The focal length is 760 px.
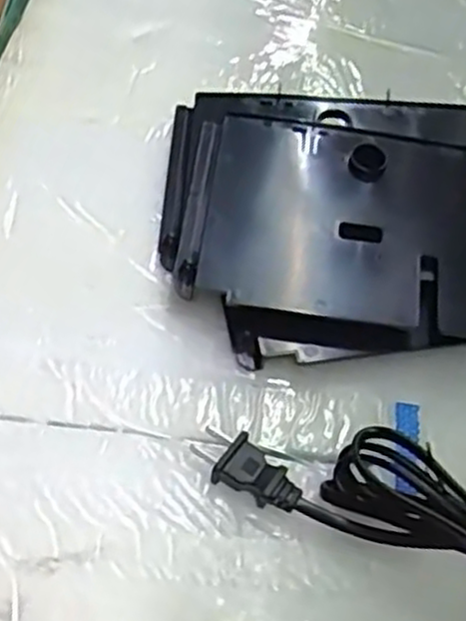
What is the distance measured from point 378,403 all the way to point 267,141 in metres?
0.160

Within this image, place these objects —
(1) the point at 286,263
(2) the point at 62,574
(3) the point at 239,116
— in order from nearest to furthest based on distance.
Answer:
(2) the point at 62,574 → (1) the point at 286,263 → (3) the point at 239,116

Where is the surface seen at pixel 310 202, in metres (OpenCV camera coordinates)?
(0.042, -0.057, 0.419)

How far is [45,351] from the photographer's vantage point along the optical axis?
0.385 metres

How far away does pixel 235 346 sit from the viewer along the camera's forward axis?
0.396 metres

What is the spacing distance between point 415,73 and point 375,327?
21.1cm

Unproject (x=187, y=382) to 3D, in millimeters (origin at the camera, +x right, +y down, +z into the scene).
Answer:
(-23, 37, 382)

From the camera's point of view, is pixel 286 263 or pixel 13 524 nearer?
pixel 13 524

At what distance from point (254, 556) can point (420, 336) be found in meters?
0.136

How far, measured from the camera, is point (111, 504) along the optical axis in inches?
13.67

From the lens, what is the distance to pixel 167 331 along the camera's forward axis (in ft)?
1.310

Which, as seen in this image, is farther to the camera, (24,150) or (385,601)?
(24,150)

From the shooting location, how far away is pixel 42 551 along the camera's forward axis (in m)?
0.333

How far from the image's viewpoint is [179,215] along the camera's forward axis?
1.388 feet

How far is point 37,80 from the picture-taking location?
19.19 inches

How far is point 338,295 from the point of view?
1.272 feet

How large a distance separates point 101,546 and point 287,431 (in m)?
0.106

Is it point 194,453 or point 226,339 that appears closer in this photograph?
point 194,453

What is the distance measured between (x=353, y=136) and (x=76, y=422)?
0.220 m

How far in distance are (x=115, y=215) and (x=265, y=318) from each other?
113 millimetres

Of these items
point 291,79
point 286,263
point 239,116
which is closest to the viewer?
point 286,263

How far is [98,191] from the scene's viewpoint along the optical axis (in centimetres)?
44.5

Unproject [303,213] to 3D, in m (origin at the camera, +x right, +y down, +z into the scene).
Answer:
(0.037, -0.051, 0.414)
